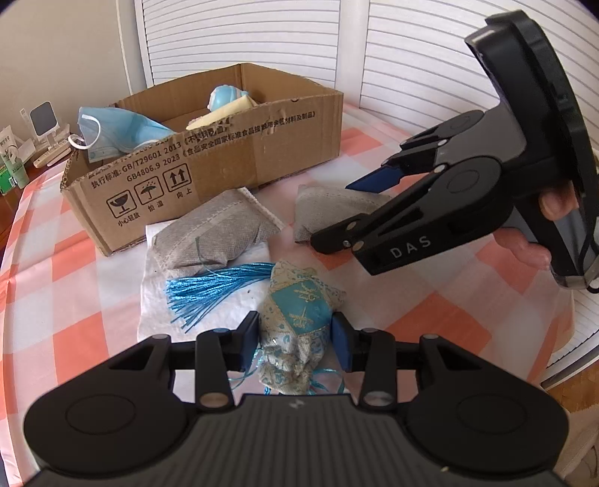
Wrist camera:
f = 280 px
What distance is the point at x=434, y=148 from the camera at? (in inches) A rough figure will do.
7
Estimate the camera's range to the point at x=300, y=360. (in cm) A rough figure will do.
13
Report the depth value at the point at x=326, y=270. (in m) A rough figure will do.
0.20
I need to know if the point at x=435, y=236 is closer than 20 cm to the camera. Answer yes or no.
Yes.
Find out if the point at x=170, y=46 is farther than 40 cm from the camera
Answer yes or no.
Yes.
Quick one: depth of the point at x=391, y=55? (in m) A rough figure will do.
0.35
